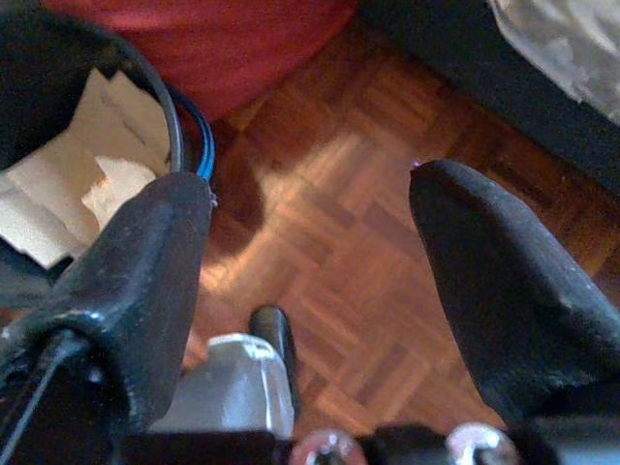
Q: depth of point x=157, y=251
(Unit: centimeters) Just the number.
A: 6.2
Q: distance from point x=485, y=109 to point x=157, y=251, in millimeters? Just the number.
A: 704
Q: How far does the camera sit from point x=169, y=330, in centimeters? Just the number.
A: 6.8
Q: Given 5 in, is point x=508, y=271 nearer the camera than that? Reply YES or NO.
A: YES
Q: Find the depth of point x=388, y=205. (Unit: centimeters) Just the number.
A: 65.4
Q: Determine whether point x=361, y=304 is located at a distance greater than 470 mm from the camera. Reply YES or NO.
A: YES
